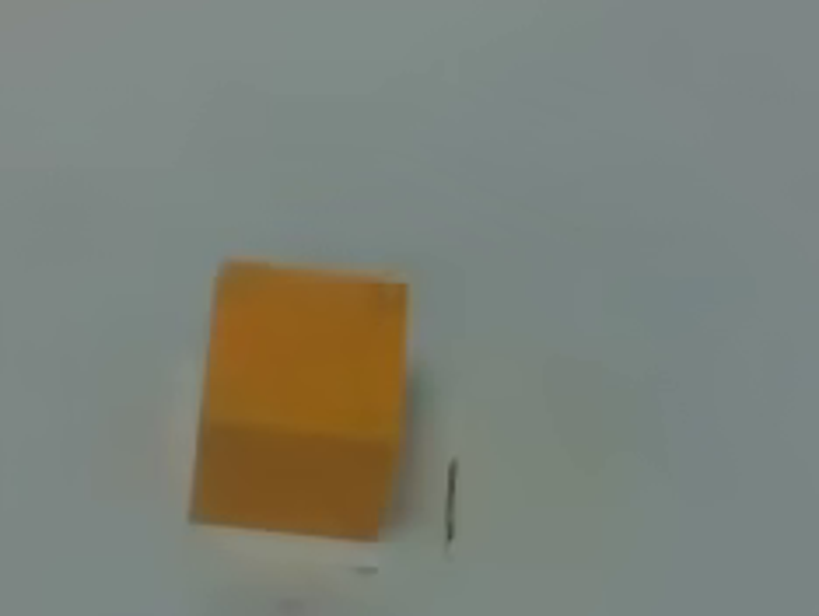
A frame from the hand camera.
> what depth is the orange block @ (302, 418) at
0.413m
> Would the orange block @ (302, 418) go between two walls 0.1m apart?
Yes
